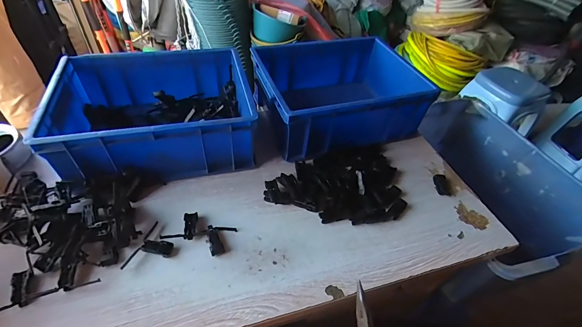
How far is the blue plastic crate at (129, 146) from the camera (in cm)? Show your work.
Edges: (29, 125), (257, 116)
True size: about 45.1 cm
Size in the image = sqrt((257 - 29)^2 + (125 - 116)^2) = 228 px
Focal length: about 300 px
Distance from the camera = focal length * true size / size in the image = 300 * 45.1 / 228 = 59.3 cm
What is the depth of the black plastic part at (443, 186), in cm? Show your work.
Edges: (437, 174), (446, 195)
True size: about 4.6 cm
Size in the image = sqrt((446 - 437)^2 + (195 - 174)^2) = 23 px
Distance from the camera = focal length * true size / size in the image = 300 * 4.6 / 23 = 60.0 cm
